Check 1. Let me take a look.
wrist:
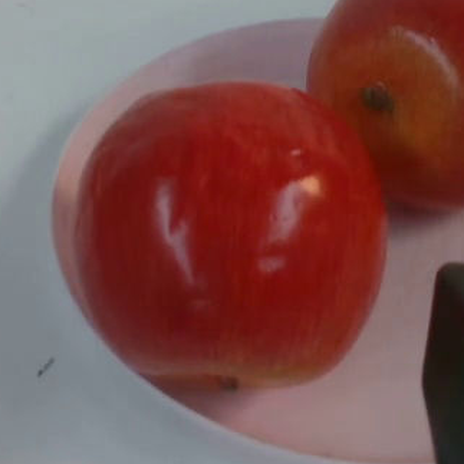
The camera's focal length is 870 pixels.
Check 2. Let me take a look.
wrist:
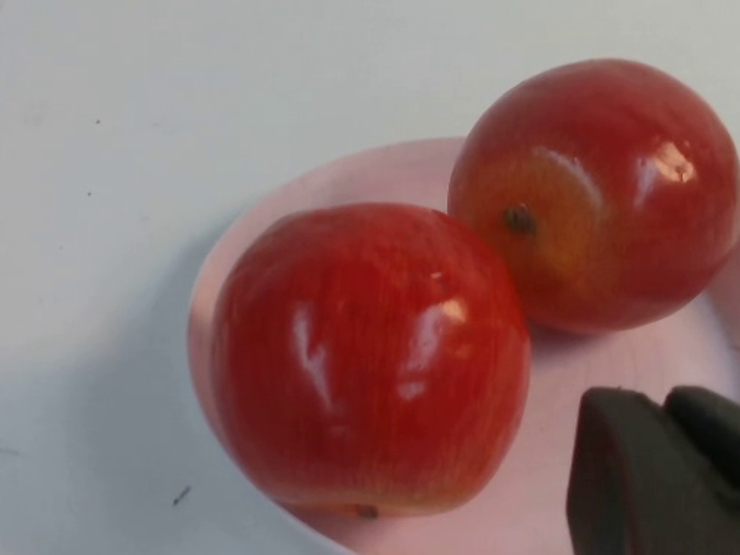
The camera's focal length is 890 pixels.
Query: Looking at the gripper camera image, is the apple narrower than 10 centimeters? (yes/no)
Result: Yes.
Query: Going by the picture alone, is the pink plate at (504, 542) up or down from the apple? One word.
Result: Down.
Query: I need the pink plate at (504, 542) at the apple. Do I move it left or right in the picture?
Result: Left.
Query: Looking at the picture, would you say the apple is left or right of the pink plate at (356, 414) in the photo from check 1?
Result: Left.
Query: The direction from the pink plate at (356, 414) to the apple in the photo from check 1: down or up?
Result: Up.
